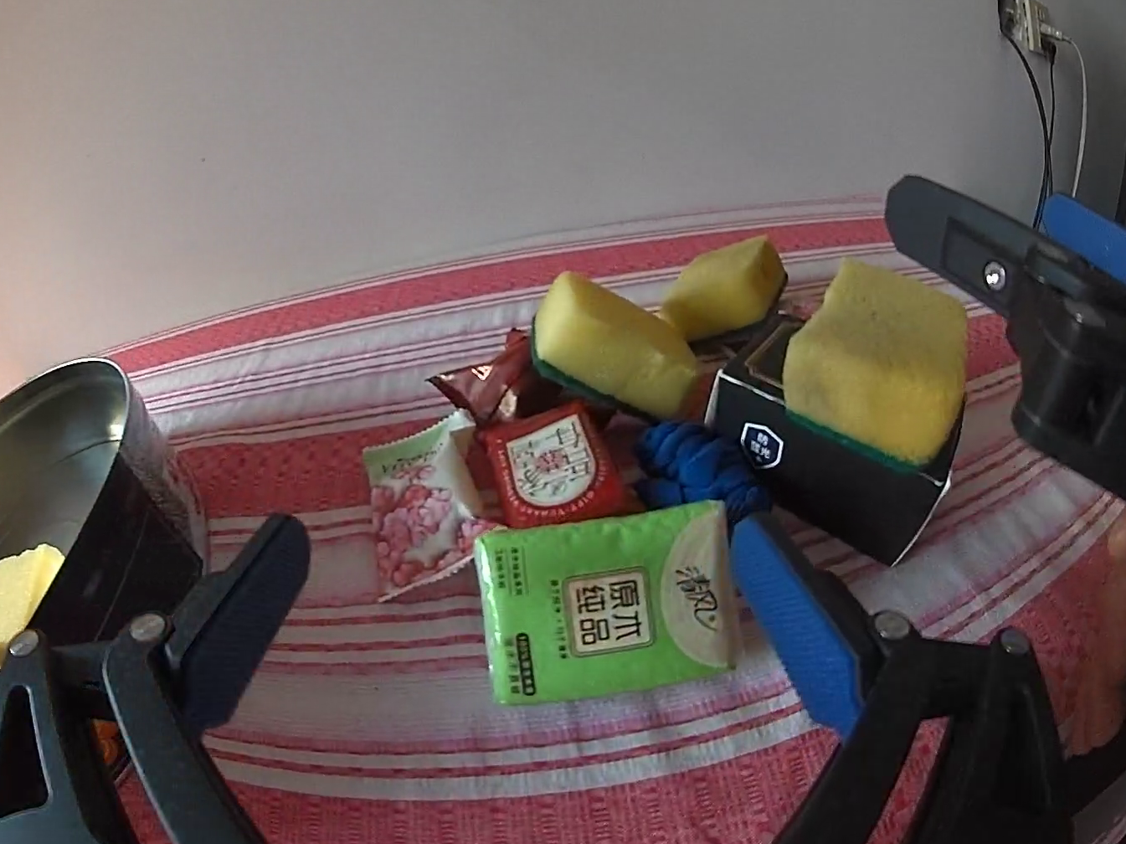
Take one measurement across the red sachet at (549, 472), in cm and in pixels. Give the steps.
Physical span ≈ 3.4 cm
Opposite edges: (496, 489), (610, 454)
Span in the image = √((610 − 496)² + (489 − 454)²) = 119 px
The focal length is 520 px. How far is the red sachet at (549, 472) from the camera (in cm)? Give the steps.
Depth = focal length × physical span / span in the image = 520 × 3.4 / 119 = 14.9 cm
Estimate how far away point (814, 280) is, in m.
0.309
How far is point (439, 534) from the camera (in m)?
0.145
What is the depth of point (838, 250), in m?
0.339
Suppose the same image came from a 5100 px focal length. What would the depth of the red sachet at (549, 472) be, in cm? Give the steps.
Depth = focal length × physical span / span in the image = 5100 × 3.4 / 119 = 145.7 cm
